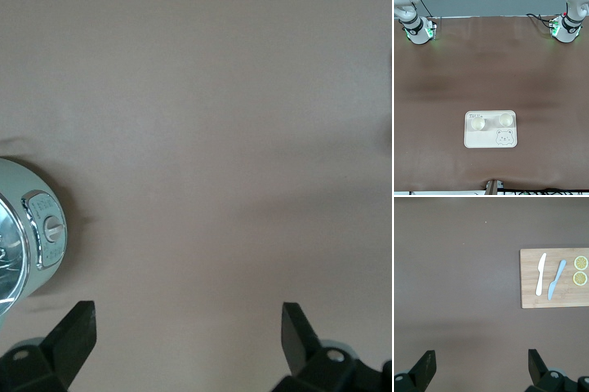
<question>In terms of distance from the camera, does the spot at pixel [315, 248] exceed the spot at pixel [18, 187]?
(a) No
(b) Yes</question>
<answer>(b)</answer>
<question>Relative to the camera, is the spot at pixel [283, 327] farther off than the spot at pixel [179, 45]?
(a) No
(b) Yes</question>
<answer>(a)</answer>
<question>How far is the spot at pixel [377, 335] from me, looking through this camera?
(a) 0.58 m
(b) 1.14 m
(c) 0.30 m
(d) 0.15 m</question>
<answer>(a)</answer>
